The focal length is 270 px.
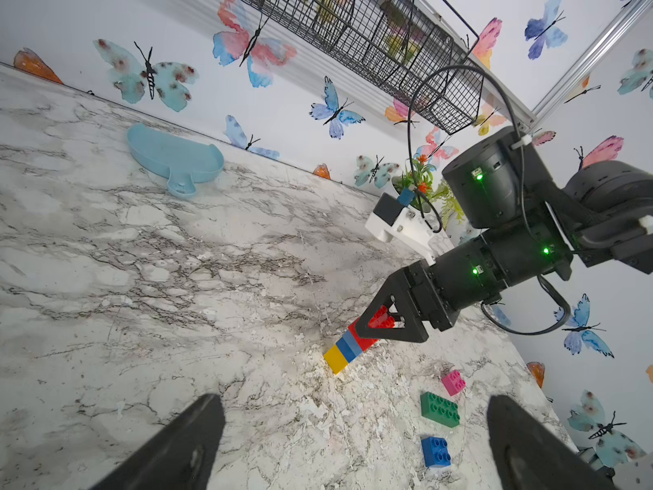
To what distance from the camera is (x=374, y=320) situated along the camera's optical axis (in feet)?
1.029

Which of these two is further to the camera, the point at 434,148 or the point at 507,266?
the point at 434,148

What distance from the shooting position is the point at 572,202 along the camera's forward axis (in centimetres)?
19.3

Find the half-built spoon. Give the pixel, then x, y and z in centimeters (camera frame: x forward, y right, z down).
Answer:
[351,344], at (36.3, 3.6, 12.5)

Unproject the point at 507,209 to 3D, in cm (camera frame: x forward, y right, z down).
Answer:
(21.2, 14.9, -2.7)

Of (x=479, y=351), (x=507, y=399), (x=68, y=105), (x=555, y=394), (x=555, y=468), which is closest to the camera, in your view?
(x=555, y=468)

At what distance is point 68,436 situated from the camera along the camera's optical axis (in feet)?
0.838

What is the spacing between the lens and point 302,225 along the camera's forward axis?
0.578 metres

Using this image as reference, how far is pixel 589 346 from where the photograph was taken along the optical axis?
613 millimetres

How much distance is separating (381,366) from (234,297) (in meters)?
0.255

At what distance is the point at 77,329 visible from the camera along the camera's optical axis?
0.306 metres

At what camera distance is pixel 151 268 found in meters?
0.379

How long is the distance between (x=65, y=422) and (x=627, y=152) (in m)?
1.073

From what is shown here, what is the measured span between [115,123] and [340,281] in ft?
1.546

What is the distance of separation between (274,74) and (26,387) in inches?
23.13

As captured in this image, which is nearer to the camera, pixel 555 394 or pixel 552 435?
pixel 552 435

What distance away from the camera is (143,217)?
0.422 meters

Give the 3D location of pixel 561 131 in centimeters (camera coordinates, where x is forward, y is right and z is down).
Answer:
(72.4, 67.1, -30.3)
